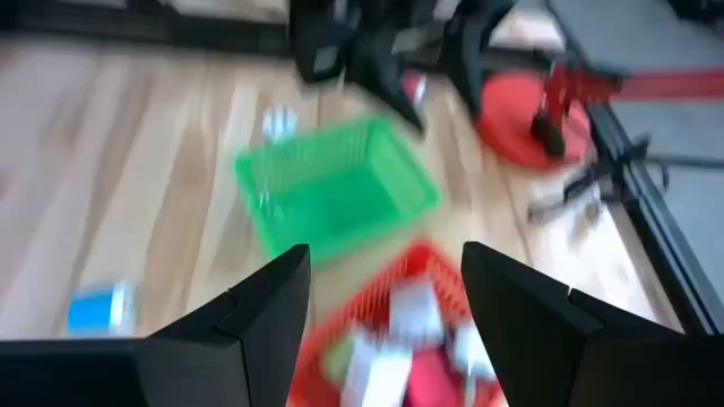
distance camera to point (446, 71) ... 12.6 in
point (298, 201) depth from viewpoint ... 14.1 in
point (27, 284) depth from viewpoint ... 11.3 in
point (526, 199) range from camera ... 15.8 in
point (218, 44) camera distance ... 17.4 in
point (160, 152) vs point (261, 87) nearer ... Point (160, 152)
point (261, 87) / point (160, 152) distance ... 5.4 in
